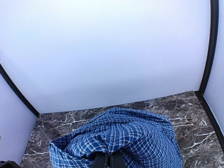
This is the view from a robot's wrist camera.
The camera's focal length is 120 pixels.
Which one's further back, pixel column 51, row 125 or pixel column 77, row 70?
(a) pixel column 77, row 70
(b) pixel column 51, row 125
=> b
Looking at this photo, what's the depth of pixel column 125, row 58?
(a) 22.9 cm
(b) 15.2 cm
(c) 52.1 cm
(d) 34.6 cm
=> c
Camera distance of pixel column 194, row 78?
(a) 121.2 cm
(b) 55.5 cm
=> b
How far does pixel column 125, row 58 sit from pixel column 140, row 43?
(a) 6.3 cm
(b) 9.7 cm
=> b
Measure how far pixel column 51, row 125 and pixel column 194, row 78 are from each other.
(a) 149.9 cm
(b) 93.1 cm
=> b
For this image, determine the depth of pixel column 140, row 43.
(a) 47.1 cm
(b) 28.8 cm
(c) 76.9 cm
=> a
